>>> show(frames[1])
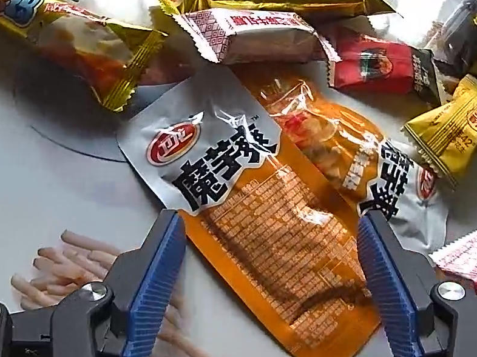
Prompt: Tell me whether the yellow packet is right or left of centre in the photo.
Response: left

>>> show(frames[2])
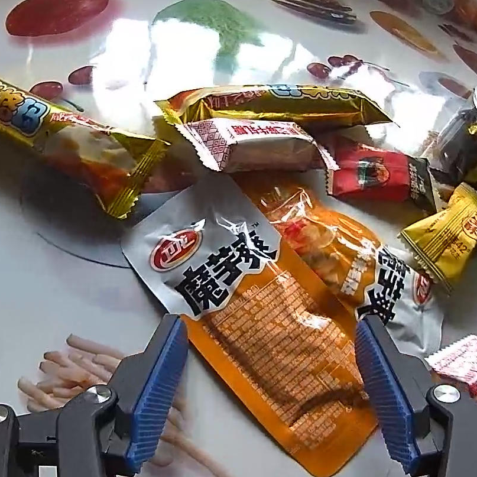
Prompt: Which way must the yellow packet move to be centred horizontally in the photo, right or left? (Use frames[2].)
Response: right

